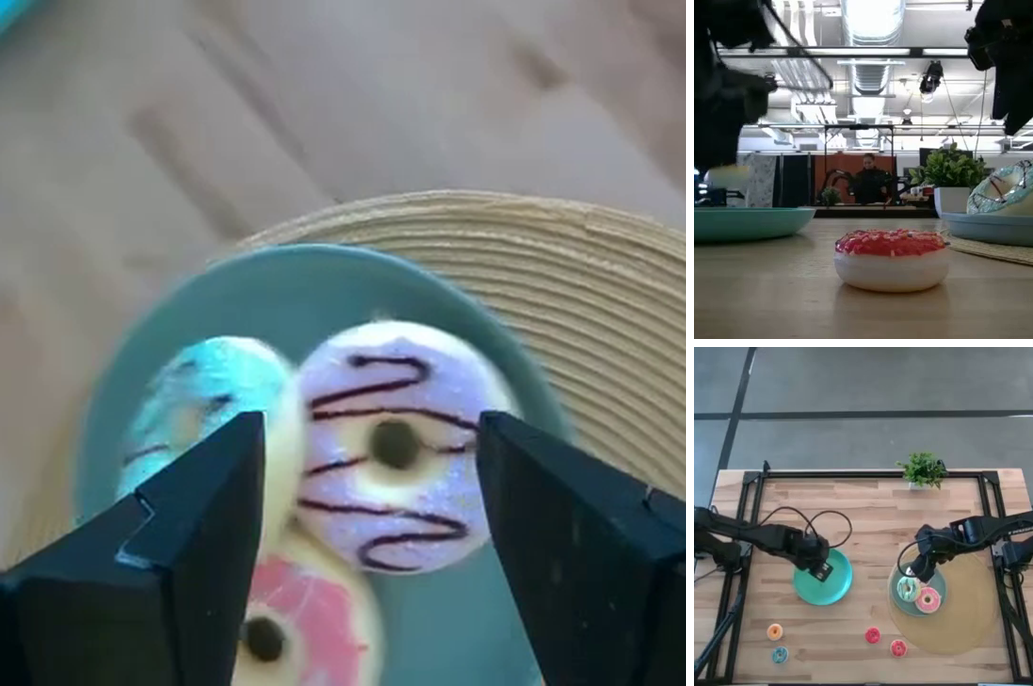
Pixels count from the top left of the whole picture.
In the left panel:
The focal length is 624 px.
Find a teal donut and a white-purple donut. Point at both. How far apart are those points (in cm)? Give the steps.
Teal donut: pixel (195, 412), depth ≈ 19.8 cm
White-purple donut: pixel (383, 458), depth ≈ 20.7 cm
Gap in the image plane ≈ 6.3 cm
Depth gap = 20.7 - 19.8 = 0.9 cm
Distance = √(gap in the image plane² + depth gap²) = √(6.3² + 0.9²) = 6.4 cm
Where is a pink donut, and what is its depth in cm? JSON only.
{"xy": [281, 638], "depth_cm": 21.0}
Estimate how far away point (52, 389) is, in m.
0.27
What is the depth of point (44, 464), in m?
0.27
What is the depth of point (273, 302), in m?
0.23
